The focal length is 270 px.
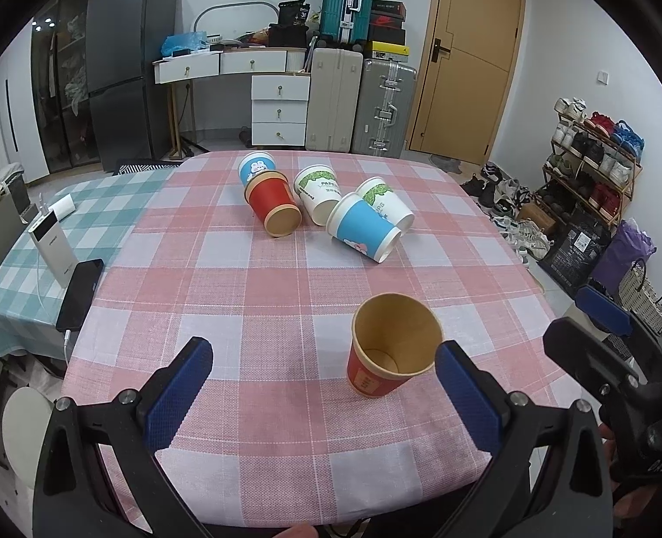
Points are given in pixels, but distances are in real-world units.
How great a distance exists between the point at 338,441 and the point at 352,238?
0.241 m

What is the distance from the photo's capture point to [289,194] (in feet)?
1.195

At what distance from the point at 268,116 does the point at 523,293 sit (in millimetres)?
1609

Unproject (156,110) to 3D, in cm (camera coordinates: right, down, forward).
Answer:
(-116.4, -106.4, 128.0)

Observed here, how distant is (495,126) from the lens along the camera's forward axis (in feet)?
6.717

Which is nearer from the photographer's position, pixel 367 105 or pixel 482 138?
pixel 367 105

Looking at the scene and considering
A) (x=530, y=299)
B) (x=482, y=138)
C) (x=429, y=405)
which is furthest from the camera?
(x=482, y=138)

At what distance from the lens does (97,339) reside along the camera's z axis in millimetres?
215

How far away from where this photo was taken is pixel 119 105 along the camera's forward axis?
42.50 inches

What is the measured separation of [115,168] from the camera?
1366mm

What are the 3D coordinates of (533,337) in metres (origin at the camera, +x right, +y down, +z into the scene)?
(0.295, 0.100, 0.299)

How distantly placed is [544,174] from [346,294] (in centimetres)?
209.5

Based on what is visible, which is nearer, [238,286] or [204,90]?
[238,286]

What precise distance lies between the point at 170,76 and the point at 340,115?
110.4cm

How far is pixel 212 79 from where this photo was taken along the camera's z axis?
1484 millimetres

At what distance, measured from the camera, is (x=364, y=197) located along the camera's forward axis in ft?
1.286

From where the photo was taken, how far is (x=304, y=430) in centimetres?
20.2
